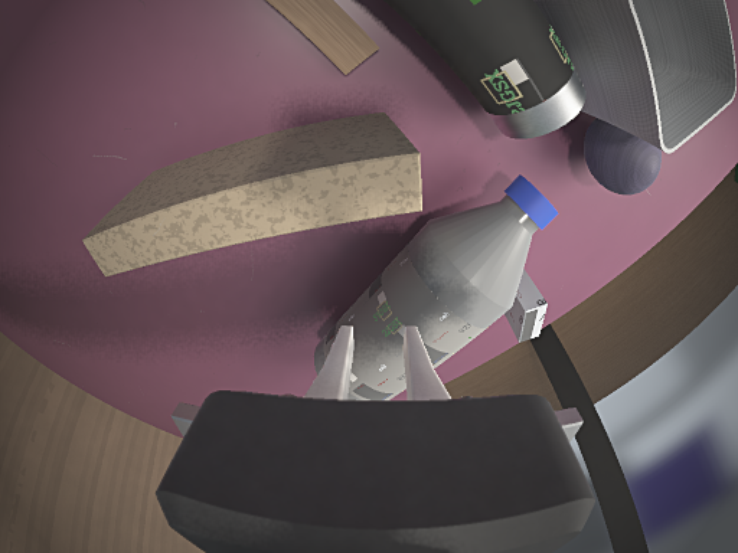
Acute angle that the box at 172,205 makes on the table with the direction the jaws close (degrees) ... 6
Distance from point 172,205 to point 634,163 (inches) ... 9
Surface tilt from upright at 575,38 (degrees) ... 0
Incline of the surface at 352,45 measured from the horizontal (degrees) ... 0
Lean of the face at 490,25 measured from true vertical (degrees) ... 71
